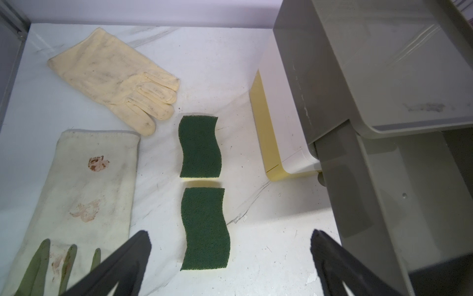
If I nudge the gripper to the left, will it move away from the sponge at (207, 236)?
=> No.
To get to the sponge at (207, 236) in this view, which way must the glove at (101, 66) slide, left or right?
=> Right.
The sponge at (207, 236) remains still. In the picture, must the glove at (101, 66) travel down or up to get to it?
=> Down.
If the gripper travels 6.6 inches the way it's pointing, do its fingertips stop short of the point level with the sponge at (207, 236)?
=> No.
